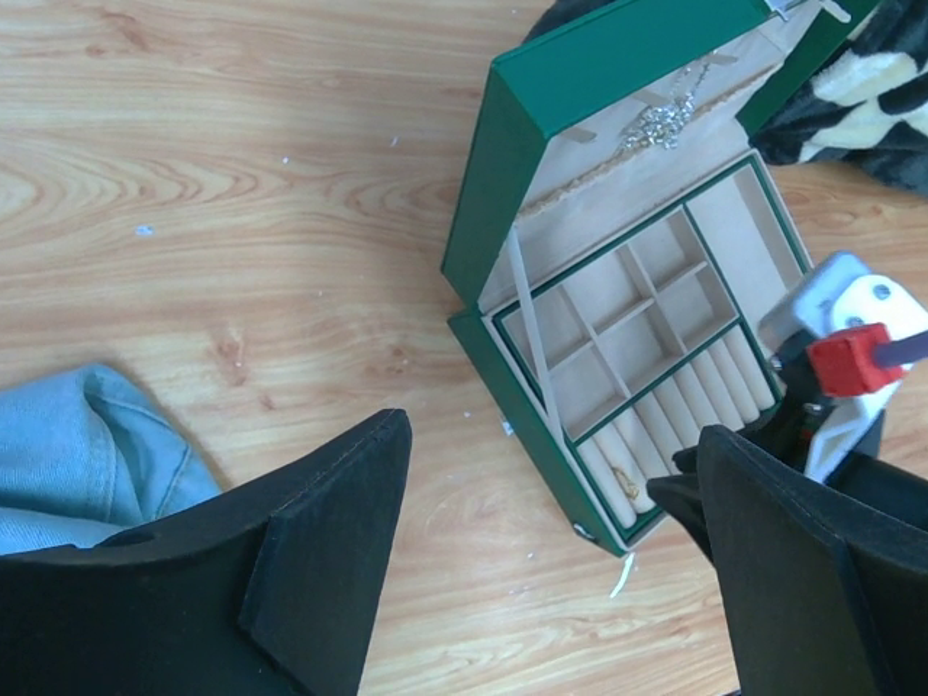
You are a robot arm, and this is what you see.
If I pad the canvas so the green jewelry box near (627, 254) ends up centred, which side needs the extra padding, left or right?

Right

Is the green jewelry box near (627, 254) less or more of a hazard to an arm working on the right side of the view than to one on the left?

More

